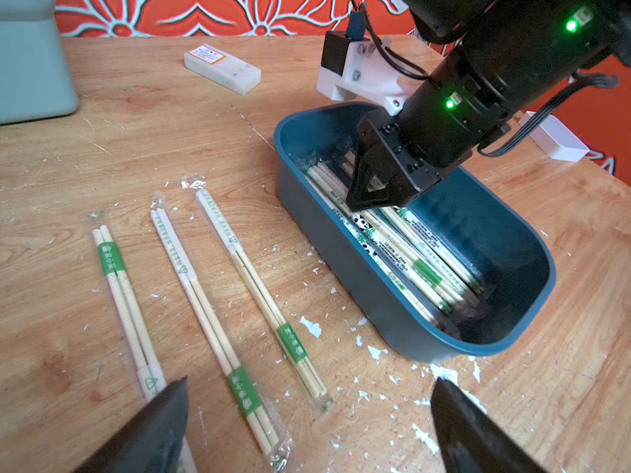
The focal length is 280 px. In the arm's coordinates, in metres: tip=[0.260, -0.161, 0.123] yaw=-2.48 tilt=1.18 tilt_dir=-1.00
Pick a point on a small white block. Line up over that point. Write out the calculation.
Small white block: at (209, 61)
Spot straight below the gripper: (272, 435)
Error right in the image ~ -0.121 m
Error up in the image ~ 0.400 m
Image right, in the arm's axes = (cos(yaw), sin(yaw)) = (cos(-2.48), sin(-2.48)) = (-0.789, -0.614)
Image up, in the arm's axes = (-sin(yaw), cos(yaw)) = (0.614, -0.789)
Move = error right * image right + error up * image up = -0.121 * (-0.789, -0.614) + 0.400 * (0.614, -0.789) = (0.341, -0.241) m
Target = tip + move = (0.260, -0.161) + (0.341, -0.241) = (0.601, -0.402) m
Length of the move = sqrt(0.341**2 + (-0.241)**2) = 0.418 m
Lined up before moving (within 0.02 m)? 0.418 >= 0.02, so no
